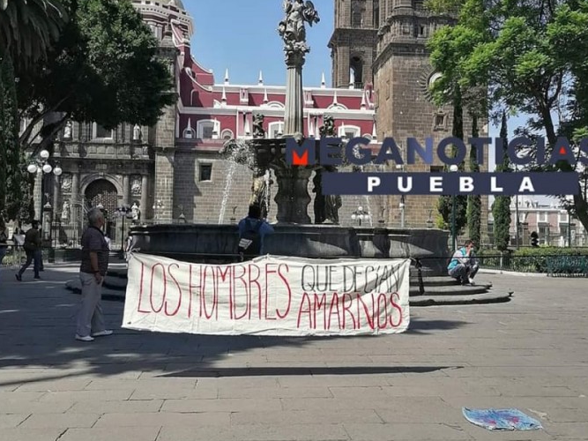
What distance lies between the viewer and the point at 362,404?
5.71 meters

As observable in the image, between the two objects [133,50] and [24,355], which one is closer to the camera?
[24,355]

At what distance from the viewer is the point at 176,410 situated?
18.0 feet

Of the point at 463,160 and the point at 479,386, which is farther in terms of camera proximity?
the point at 463,160

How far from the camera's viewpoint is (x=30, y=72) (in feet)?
103

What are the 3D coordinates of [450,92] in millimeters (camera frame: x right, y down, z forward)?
(7682, -6314, 34188)

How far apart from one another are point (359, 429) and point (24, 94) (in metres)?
31.3

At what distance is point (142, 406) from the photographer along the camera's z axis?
5599mm

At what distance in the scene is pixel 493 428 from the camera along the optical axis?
5059 mm

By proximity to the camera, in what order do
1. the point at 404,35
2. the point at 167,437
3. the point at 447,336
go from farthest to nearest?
the point at 404,35 → the point at 447,336 → the point at 167,437

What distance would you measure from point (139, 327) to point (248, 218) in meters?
2.99

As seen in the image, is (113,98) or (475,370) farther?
(113,98)

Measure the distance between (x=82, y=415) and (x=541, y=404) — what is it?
368cm

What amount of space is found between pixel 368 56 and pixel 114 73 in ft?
139

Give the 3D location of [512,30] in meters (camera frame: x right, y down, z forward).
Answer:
(9.30, -8.08, 29.46)

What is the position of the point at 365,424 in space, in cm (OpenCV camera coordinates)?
(52, 149, 512)

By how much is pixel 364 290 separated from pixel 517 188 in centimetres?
1700

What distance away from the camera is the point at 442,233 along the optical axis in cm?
1585

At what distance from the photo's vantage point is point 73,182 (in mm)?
50679

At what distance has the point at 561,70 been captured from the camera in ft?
96.8

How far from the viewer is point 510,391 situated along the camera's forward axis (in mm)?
6257

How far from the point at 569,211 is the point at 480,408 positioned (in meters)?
34.6

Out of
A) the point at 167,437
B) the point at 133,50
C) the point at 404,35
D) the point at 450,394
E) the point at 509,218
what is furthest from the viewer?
the point at 404,35
